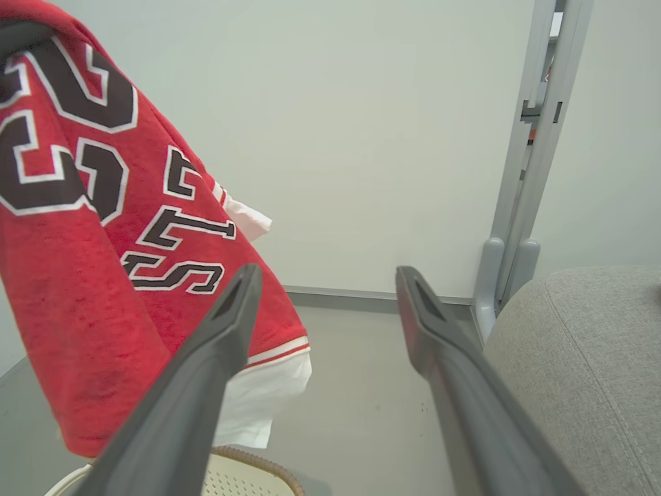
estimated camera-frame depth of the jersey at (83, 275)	13.1 cm.
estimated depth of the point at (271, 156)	66.7 cm.
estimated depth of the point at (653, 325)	30.0 cm.
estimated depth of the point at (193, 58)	59.8 cm.
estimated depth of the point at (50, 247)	12.7 cm.
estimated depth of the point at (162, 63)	60.8 cm.
